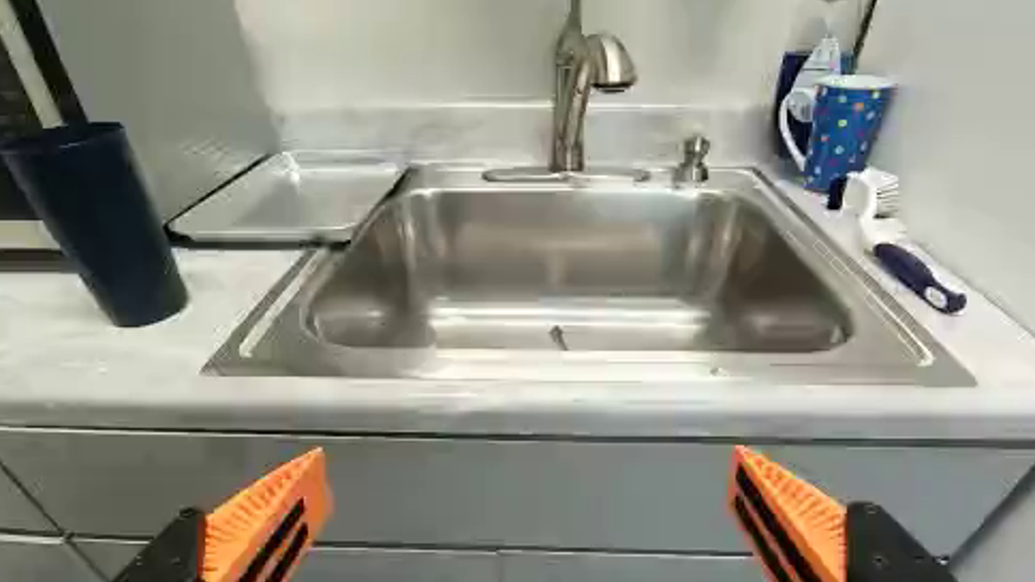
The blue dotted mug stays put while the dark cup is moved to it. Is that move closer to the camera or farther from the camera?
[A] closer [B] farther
B
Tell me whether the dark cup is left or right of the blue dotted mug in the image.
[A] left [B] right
A
